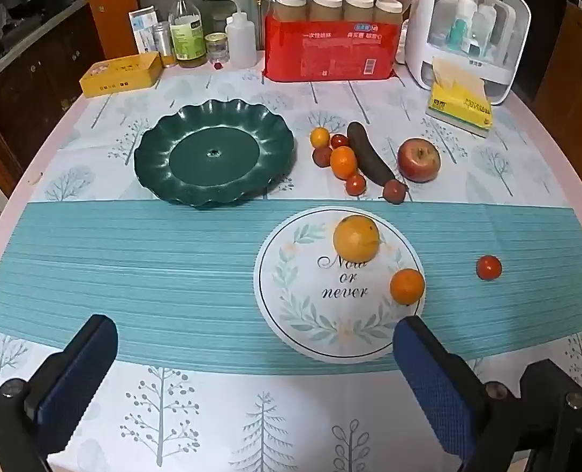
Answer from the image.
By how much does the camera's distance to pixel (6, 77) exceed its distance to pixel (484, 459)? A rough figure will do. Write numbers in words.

eight hundred sixty-seven millimetres

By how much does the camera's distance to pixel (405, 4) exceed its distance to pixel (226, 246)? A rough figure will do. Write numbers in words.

one hundred twenty-three millimetres

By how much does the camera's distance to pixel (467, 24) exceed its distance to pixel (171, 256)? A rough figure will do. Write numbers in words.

one hundred sixty-nine millimetres

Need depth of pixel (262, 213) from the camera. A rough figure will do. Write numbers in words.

four hundred thirty-three millimetres

